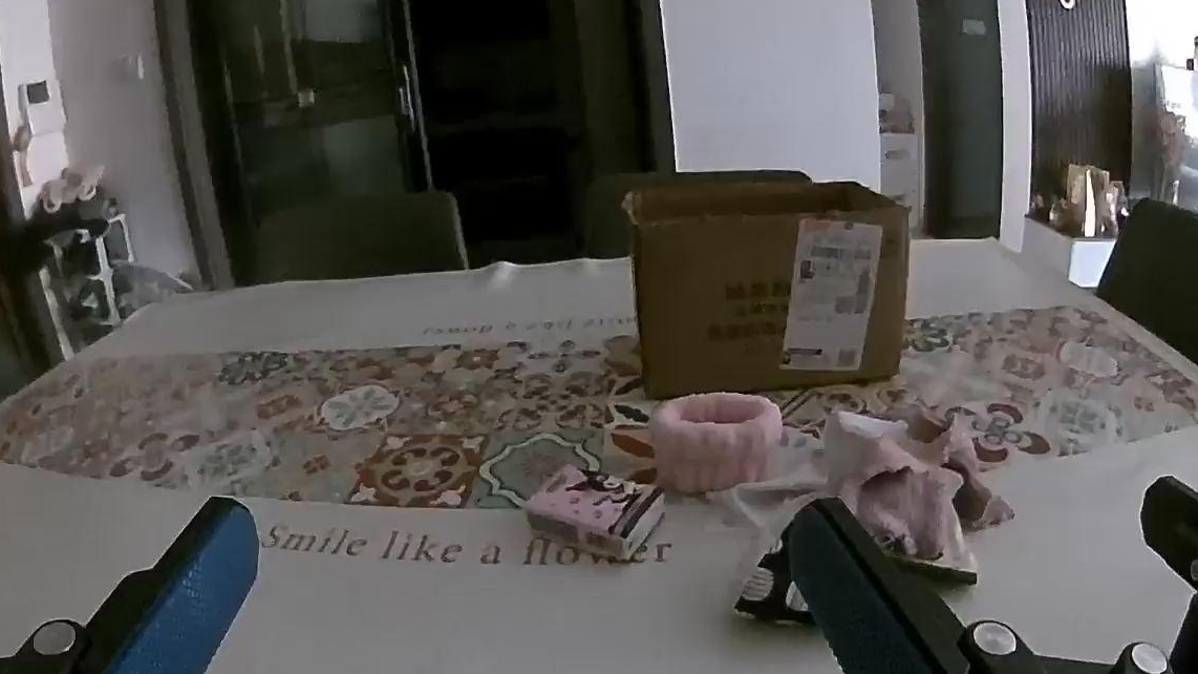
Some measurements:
Prompt: how long the pink tissue pack near (597, 512) in real life
(in centimetres) Tell me briefly.
Response: Somewhere around 7.5 centimeters.

Prompt: For the pink tissue pack near (597, 512) and the cardboard box near (761, 285), which is farther from the camera? Answer in a sentence.
Response: The cardboard box, it's more distant.

